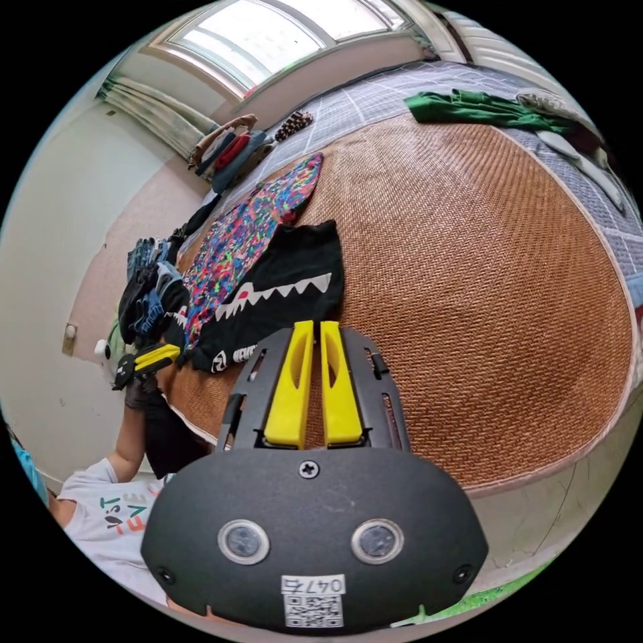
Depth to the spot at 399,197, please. 22.0 cm
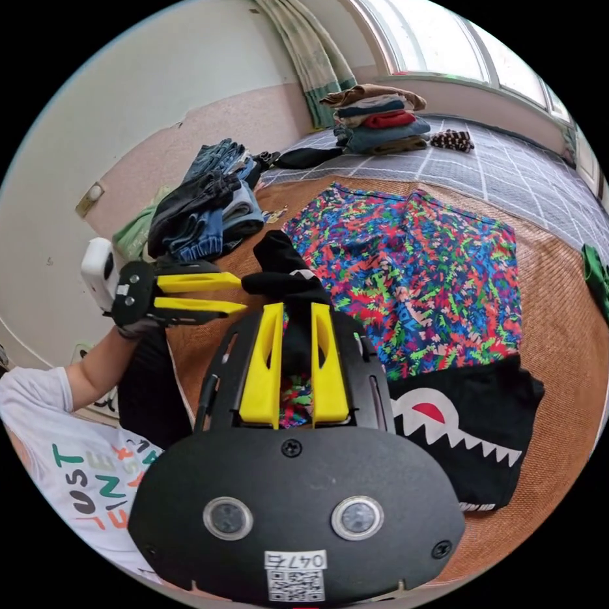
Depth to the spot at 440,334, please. 20.4 cm
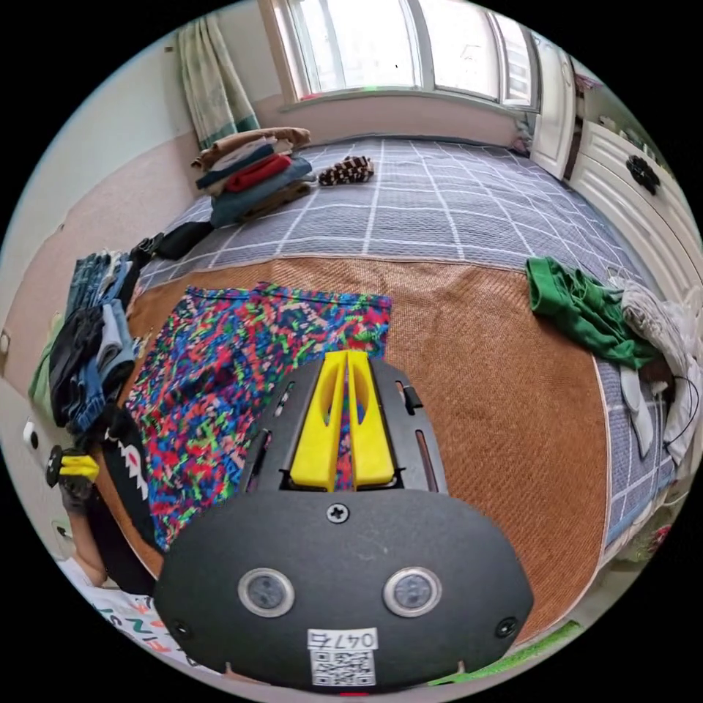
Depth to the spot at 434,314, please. 29.4 cm
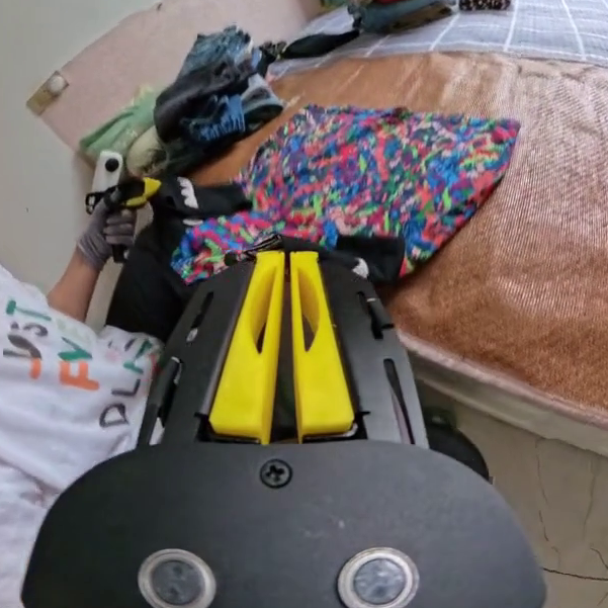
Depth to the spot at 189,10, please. 86.3 cm
